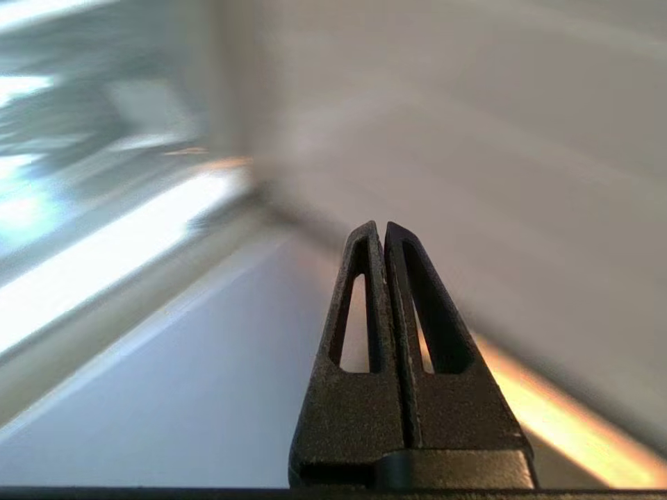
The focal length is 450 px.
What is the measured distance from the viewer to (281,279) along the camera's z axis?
1.551 ft

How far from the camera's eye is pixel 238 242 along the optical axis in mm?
455

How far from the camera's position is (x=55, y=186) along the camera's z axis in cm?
35.0

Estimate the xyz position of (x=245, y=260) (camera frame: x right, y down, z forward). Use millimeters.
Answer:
(-87, 10, 443)

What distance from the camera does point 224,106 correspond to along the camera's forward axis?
386 millimetres

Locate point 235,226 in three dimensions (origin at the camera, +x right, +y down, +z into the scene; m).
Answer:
(-0.101, -0.025, 0.466)

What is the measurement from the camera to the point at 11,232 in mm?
341

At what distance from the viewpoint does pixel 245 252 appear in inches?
17.68

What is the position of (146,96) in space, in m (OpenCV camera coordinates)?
(-0.152, -0.125, 0.367)

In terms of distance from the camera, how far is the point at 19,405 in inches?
13.34

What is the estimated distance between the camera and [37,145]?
334 mm

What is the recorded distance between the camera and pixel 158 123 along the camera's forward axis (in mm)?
382
